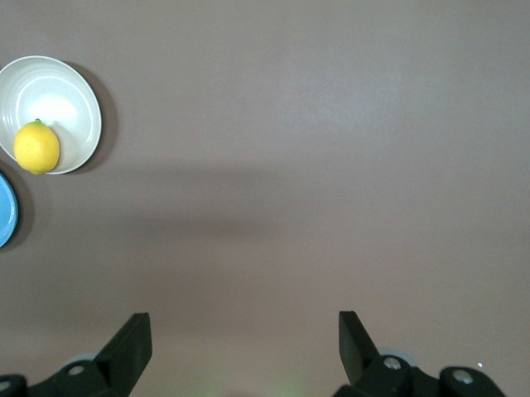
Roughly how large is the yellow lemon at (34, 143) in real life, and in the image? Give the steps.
Physical span ≈ 8.4 cm
Edges: (25, 124), (47, 171)
Span in the image = √((47 - 25)² + (171 - 124)²) = 52 px
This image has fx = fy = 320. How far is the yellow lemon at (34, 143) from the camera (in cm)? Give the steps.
Depth = focal length × physical span / span in the image = 320 × 8.4 / 52 = 51.7 cm
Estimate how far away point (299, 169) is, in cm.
56.7
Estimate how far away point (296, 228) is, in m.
0.589
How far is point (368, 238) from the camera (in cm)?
58.6
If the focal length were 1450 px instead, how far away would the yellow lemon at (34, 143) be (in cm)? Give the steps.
Depth = focal length × physical span / span in the image = 1450 × 8.4 / 52 = 234.2 cm
